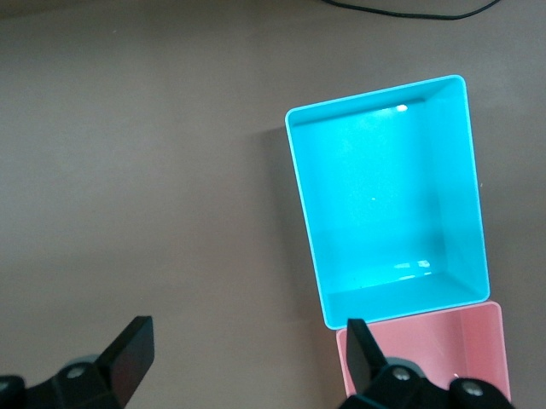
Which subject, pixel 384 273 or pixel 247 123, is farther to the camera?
pixel 384 273

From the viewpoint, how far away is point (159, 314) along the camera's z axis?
1.888 feet

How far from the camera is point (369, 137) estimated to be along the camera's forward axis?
53.3 cm

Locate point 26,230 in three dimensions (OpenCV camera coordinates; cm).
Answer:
(-42.4, 4.2, 55.9)

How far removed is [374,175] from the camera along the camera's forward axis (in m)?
0.541

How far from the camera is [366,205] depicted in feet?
1.799

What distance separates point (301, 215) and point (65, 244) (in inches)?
16.03

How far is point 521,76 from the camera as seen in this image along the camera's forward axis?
0.514 m

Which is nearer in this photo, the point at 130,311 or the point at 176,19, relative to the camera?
the point at 176,19

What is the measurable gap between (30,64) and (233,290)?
0.492 m

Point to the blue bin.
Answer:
(308, 214)

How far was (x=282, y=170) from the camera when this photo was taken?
0.539m

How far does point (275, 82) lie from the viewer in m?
0.521

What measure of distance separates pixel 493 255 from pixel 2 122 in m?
0.846

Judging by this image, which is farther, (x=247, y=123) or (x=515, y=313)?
(x=515, y=313)

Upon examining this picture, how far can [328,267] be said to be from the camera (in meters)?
0.564

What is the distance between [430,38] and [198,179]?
42.8cm

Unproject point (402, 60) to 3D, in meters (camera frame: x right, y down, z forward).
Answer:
(0.199, -0.228, 0.514)
